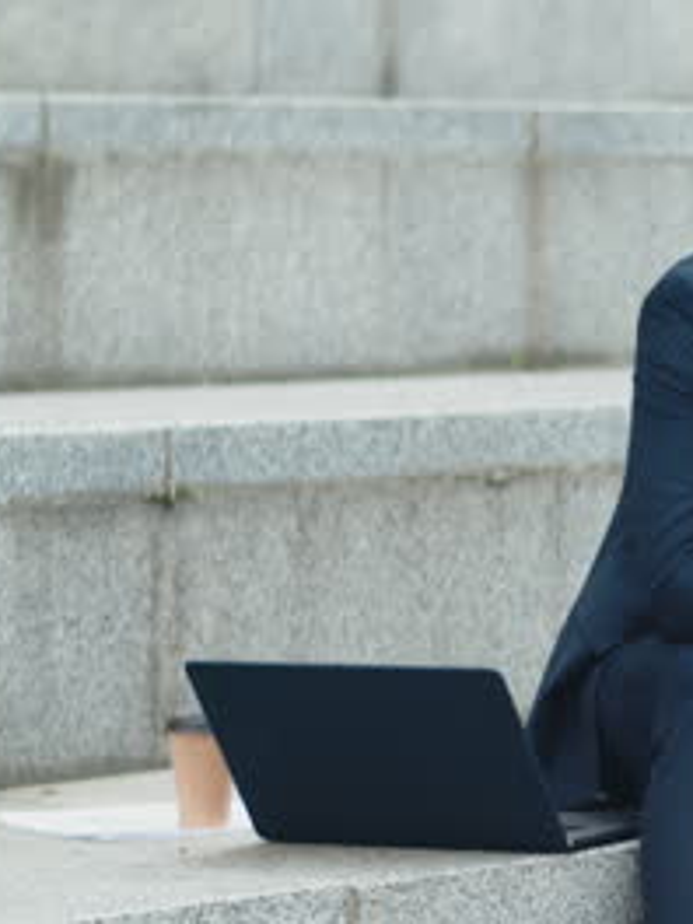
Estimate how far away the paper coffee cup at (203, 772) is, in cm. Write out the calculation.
Edge pixels: (192, 713), (209, 830)
Real size ≈ 18.1 cm
Size in the image = √((209 − 192)² + (830 − 713)²) = 118 px
Focal length ≈ 3410 px
Distance from the camera = focal length × real size ÷ size in the image = 3410 × 18.1 ÷ 118 = 523.1 cm
